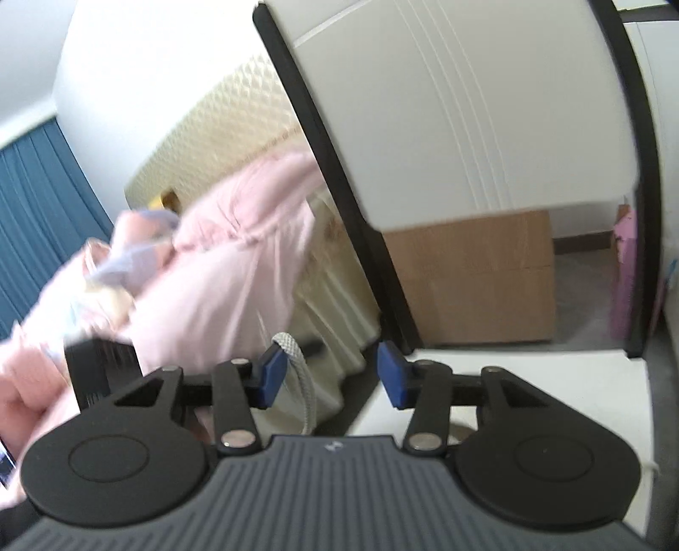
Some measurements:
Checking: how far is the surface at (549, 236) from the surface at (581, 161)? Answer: Roughly 41.1 cm
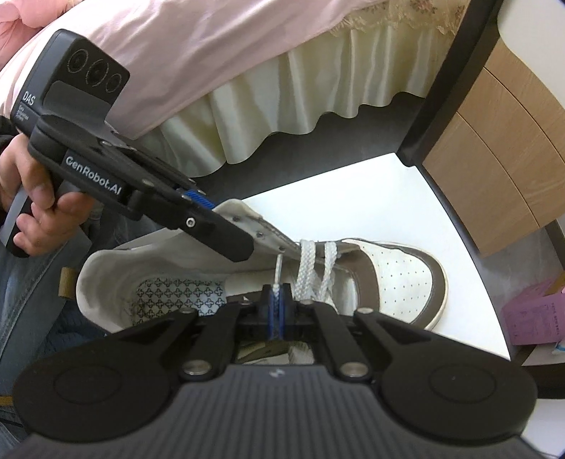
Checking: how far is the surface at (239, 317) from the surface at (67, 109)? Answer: Roughly 18.0 cm
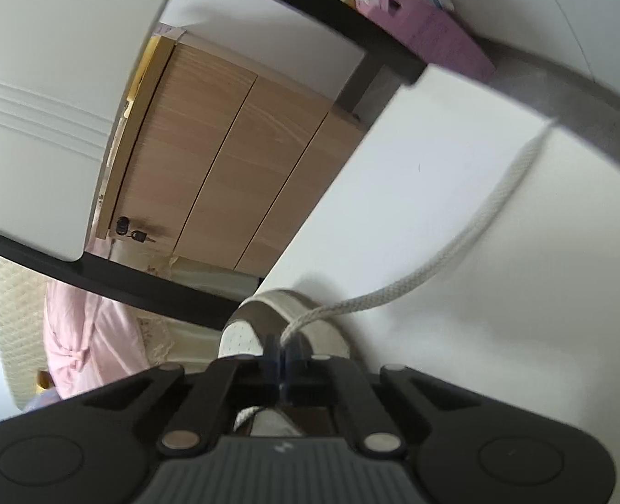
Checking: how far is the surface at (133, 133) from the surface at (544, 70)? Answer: Roughly 79.3 cm
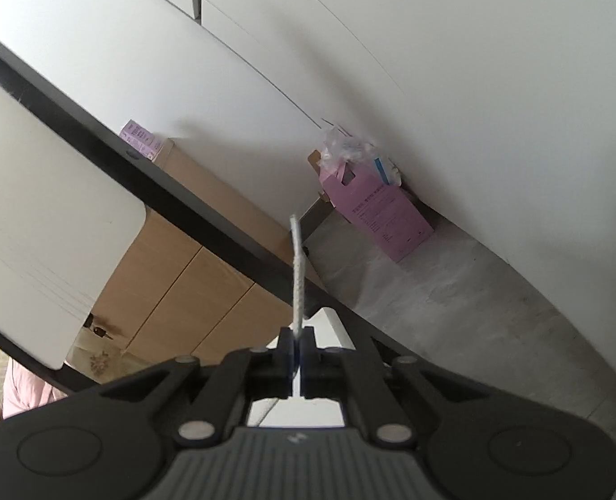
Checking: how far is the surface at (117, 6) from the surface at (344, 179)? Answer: Roughly 83.6 cm
